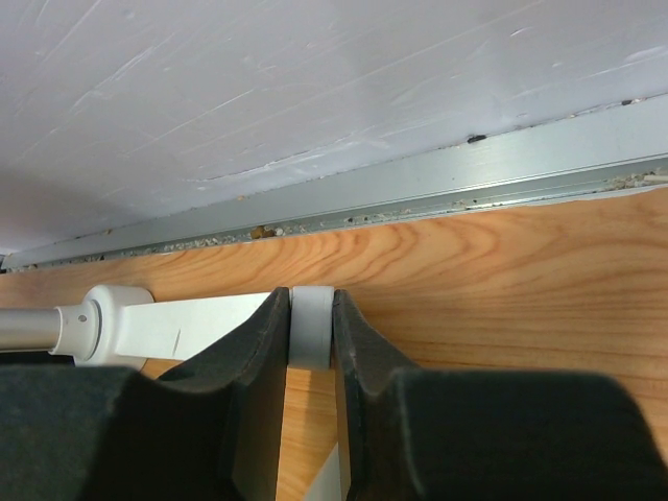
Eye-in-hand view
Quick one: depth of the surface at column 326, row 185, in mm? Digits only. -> 214
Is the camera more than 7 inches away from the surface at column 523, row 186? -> no
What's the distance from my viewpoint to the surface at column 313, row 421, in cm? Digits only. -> 15.7
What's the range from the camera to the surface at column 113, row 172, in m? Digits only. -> 0.248
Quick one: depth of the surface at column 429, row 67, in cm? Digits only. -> 12.9
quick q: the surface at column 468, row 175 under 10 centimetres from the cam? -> no
